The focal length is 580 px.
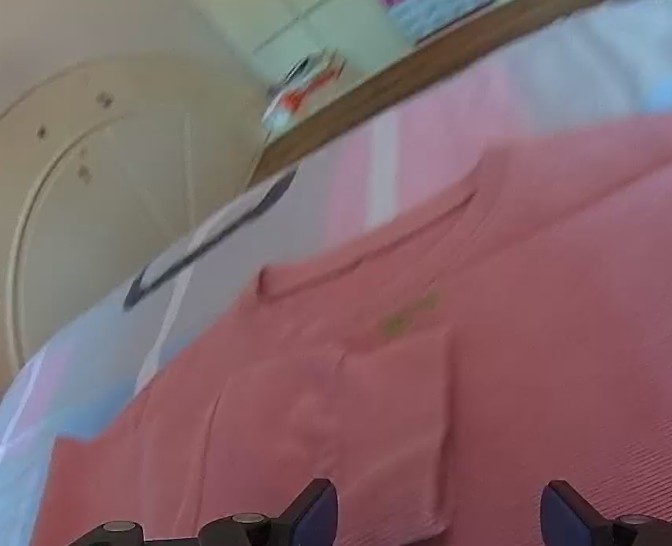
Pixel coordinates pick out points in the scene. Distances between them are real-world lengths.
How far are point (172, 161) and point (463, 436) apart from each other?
1732 millimetres

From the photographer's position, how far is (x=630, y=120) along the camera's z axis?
26.2 cm

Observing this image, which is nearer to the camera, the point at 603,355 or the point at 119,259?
the point at 603,355

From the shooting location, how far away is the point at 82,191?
1.428m

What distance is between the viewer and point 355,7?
232.2 centimetres

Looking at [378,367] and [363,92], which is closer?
[378,367]

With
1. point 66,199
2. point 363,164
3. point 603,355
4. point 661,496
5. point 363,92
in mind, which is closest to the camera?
point 661,496

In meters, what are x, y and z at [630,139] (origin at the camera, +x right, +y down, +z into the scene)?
(0.139, -0.069, 0.252)

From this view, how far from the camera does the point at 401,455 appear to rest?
210mm

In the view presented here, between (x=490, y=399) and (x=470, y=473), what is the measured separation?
3.0 centimetres

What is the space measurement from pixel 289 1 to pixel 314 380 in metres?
2.405

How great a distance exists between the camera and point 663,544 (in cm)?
7.3

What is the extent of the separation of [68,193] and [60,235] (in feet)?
0.420

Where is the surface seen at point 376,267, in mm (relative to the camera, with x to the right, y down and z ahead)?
(23, -3, 330)

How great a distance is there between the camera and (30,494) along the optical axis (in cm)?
49.7

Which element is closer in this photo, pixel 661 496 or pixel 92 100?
pixel 661 496

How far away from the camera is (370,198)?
396mm

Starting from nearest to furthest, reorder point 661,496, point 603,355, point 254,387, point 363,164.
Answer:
point 661,496
point 603,355
point 254,387
point 363,164

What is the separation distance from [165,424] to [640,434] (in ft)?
0.996

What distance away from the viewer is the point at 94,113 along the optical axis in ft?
5.161

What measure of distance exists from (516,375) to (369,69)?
245.0cm

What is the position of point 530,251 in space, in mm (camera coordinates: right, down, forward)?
(84, -10, 245)

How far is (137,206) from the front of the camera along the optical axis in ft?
5.168
